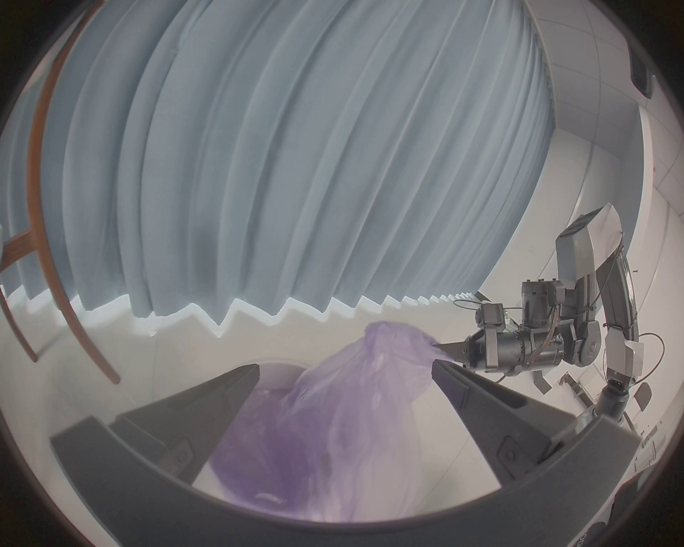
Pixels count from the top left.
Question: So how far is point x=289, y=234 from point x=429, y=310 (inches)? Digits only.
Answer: 45.9

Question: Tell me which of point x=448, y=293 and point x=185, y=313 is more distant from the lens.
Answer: point x=448, y=293

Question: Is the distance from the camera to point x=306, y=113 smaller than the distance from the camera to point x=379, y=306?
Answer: yes

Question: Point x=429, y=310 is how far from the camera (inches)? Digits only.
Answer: 49.8

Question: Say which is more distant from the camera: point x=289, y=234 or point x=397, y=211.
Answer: point x=397, y=211

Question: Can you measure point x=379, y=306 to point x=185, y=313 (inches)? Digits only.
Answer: 36.4

